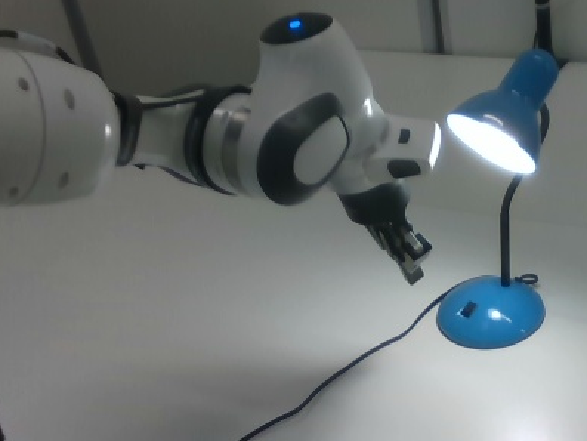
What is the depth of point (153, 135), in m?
0.812
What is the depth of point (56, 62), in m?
0.623
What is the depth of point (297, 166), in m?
0.793
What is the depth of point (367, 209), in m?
0.938
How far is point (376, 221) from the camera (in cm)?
94.9
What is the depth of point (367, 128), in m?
0.874
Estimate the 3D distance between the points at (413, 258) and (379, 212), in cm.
6.4
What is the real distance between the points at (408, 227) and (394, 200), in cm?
4.1
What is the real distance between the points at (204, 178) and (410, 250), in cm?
23.7
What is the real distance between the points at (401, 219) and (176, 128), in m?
0.255
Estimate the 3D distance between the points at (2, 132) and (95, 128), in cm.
6.6
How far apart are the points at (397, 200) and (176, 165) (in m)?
0.230
